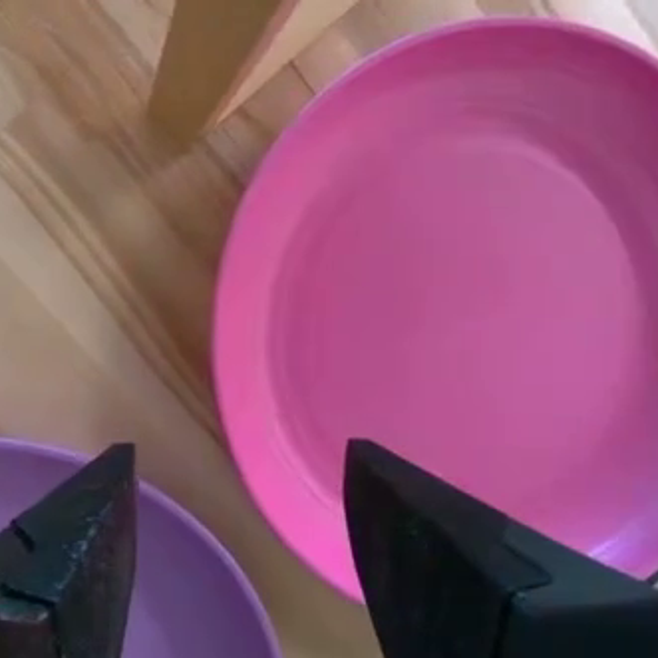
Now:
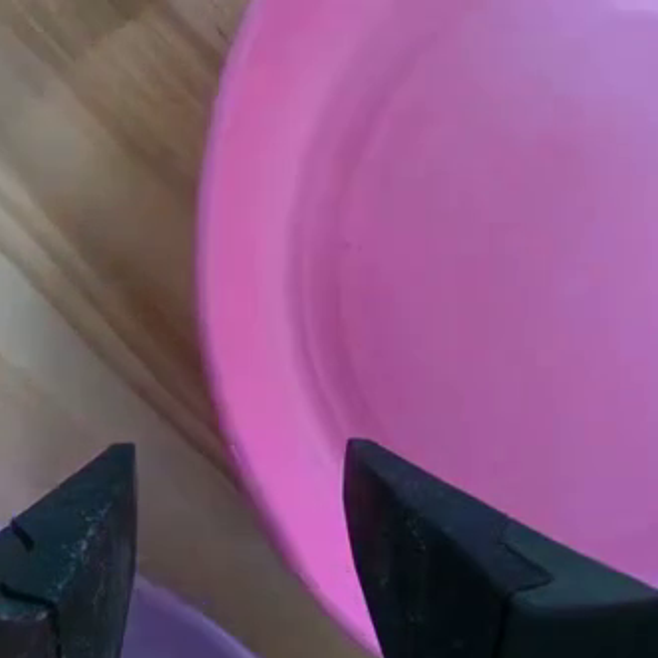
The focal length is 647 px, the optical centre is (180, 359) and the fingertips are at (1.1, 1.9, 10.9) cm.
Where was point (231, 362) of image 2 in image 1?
[228, 378]
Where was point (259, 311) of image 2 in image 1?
[247, 342]
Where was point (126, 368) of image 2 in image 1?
[159, 368]
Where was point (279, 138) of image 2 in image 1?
[270, 237]
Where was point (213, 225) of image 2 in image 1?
[224, 290]
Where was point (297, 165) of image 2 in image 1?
[279, 254]
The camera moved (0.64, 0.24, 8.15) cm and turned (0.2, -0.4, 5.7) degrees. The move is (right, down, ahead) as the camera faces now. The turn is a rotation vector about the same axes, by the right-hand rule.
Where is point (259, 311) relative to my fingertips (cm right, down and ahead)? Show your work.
In image 1: (247, 342)
Lens distortion: small
Corrected for the turn = (247, 342) rotated by (-0.2, 0.4, -5.7) degrees = (250, 337)
Parallax in y = 337 - 311 = 26 px
Pixels from centre = 337 - 359 = -22 px
Depth = (focal length * move down - pixels from centre * move ahead) / parallax = (647 * 0.24 - (-22) * 8.15) / 26 = (155.28 - (-179.3)) / 26 = 334.58 / 26 = 12.9 cm
Right of the camera = (x - centre x) * depth / focal length = (259 - 180) * 12.9 / 647 = 1.6 cm
Down from the camera = (y - centre y) * depth / focal length = (311 - 359) * 12.9 / 647 = -1.0 cm
From the fingertips = (right, down, depth) - fingertips = (1.6, -1.0, 12.9) - (1.1, 1.9, 10.9) = (0.5, -2.9, 2.0) cm
Between the fingers? no
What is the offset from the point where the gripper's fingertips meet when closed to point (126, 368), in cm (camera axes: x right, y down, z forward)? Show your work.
In image 1: (159, 368)
Lens distortion: small
Corrected for the turn = (159, 368) rotated by (-0.2, 0.4, -5.7) degrees = (165, 372)
Parallax in x = 165 - 126 = 39 px
Pixels from centre = 165 - 180 = -15 px
Depth = (focal length * move right - pixels from centre * move ahead) / parallax = (647 * 0.64 - (-15) * 8.15) / 39 = (414.08 - (-122.25)) / 39 = 536.33 / 39 = 13.8 cm
Right of the camera = (x - centre x) * depth / focal length = (126 - 180) * 13.8 / 647 = -1.2 cm
Down from the camera = (y - centre y) * depth / focal length = (368 - 359) * 13.8 / 647 = 0.2 cm
From the fingertips = (right, down, depth) - fingertips = (-1.2, 0.2, 13.8) - (1.1, 1.9, 10.9) = (-2.3, -1.7, 2.9) cm
Between the fingers? no
